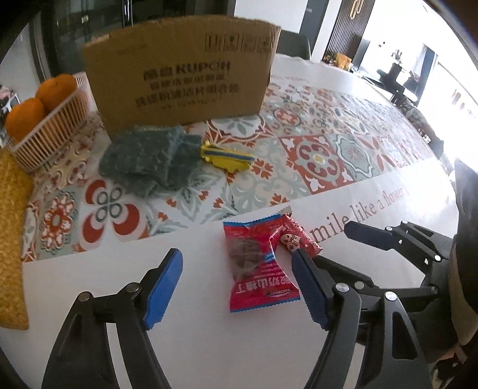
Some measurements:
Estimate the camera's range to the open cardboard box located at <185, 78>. Somewhere near 173 millimeters.
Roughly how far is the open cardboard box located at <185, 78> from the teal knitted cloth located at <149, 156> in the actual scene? Straight line: 102 millimeters.
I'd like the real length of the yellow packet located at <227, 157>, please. It's 56 millimeters long.
